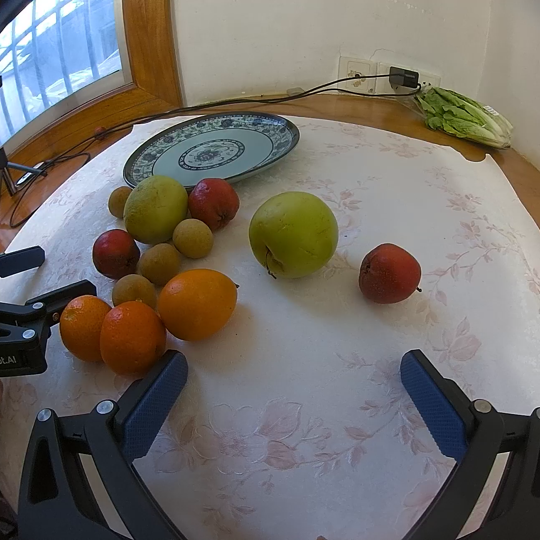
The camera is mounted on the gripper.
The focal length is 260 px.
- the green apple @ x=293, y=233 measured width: 45 mm
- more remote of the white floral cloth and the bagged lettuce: the bagged lettuce
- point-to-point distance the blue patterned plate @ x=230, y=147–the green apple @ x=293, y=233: 180 mm
